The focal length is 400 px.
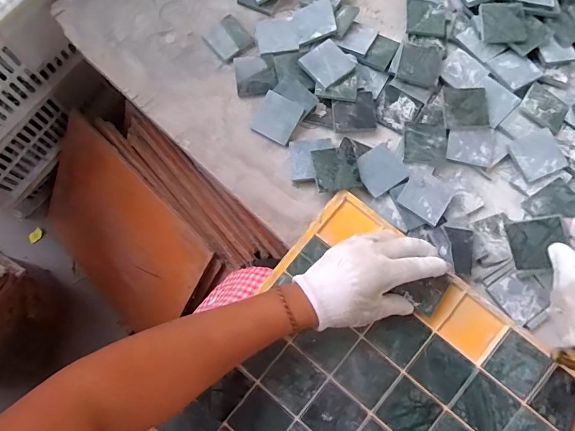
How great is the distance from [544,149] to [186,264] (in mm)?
499

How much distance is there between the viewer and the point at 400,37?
51.2 cm

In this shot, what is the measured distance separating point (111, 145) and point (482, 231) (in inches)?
21.50

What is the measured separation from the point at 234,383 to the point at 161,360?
0.11 meters

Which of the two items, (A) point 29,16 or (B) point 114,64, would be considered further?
(A) point 29,16

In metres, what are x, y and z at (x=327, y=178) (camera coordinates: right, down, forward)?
(0.043, -0.041, 0.447)

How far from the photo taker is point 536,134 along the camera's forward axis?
46.5cm

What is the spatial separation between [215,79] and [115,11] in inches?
6.02

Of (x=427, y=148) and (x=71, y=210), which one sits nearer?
(x=427, y=148)

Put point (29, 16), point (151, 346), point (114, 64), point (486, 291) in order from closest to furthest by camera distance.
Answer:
1. point (151, 346)
2. point (486, 291)
3. point (114, 64)
4. point (29, 16)

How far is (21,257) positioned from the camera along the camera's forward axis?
83.3 cm

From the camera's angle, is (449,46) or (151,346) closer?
(151,346)

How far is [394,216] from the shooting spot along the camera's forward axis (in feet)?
1.47

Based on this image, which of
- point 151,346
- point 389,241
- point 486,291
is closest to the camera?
point 151,346

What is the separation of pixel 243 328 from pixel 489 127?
0.36 meters

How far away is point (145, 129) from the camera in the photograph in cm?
64.6

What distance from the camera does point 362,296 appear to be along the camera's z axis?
0.37 metres

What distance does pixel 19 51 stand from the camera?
559 millimetres

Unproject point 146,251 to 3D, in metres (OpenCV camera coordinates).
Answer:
(-0.245, 0.062, 0.685)

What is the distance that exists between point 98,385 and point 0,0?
51.4cm

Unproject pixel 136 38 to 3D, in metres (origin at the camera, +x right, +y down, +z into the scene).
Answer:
(-0.188, -0.220, 0.491)

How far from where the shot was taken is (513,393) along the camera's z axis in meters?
0.40

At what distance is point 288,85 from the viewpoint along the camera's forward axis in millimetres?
475
